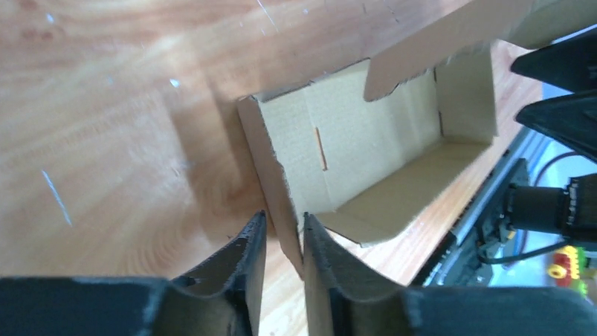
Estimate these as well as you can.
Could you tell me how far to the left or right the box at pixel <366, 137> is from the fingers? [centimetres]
Right: 6.1 centimetres
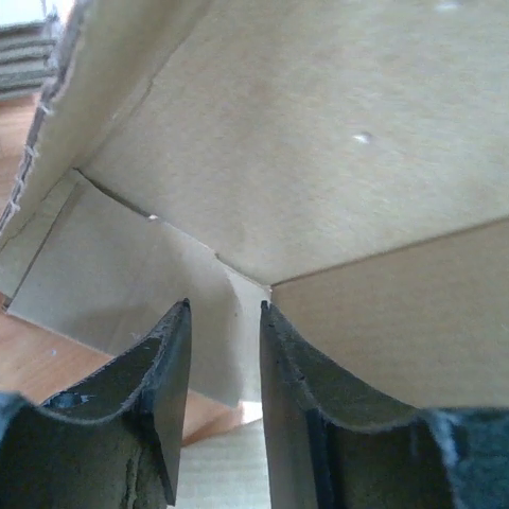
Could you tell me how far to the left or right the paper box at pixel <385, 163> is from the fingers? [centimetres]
Right: 3.9 centimetres
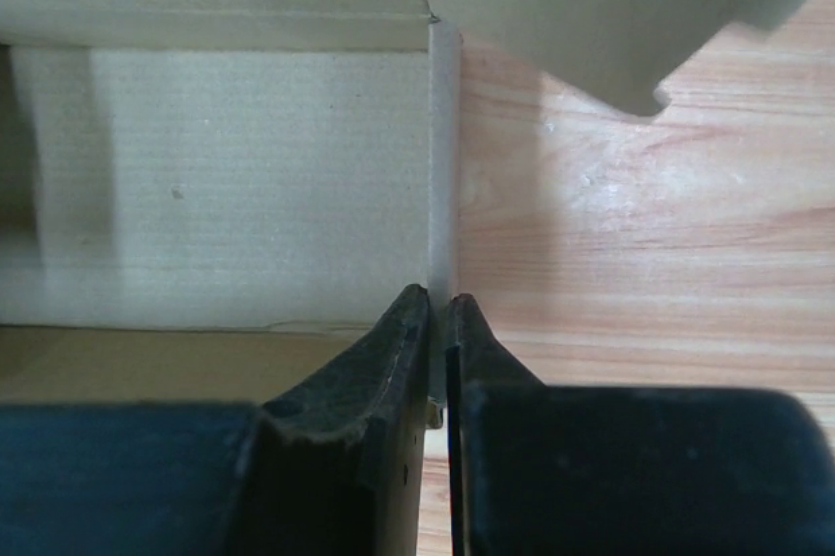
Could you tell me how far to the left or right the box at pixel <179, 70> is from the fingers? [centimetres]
Left: 8.1 centimetres
